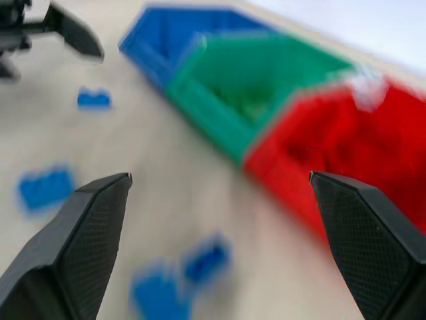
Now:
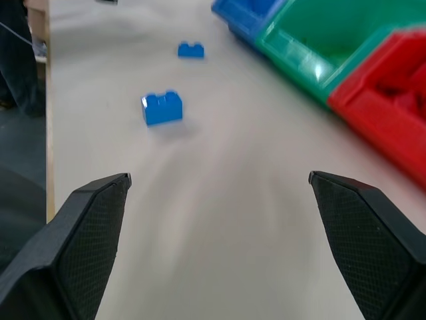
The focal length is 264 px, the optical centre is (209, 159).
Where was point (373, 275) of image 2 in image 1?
on the gripper
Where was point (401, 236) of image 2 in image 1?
on the gripper
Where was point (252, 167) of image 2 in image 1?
[165, 255]
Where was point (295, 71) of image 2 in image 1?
[210, 127]
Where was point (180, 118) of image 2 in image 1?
hidden
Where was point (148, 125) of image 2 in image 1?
[29, 211]
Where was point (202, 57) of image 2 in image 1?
[107, 106]
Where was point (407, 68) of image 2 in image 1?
[313, 128]
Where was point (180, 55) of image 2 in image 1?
[80, 104]
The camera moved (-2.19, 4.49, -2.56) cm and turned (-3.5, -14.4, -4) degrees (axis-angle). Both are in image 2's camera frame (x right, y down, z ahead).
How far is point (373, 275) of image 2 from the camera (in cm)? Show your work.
Same point in image 1: it moves with the camera, so can't triangulate
Depth ≈ 6.6 cm
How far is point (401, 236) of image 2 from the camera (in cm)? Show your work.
Same point in image 1: it moves with the camera, so can't triangulate
Depth ≈ 6.0 cm
